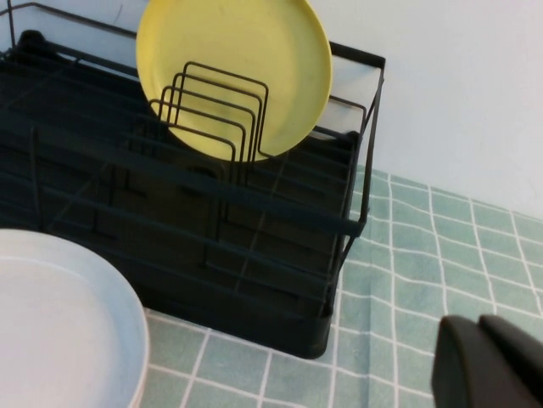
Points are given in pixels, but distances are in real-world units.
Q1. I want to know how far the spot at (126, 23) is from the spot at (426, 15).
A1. Approx. 0.333 m.

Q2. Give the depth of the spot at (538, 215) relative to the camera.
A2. Approx. 0.620 m.

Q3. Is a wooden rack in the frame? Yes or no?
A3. No.

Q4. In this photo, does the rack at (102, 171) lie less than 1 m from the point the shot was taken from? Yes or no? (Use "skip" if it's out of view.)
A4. Yes.

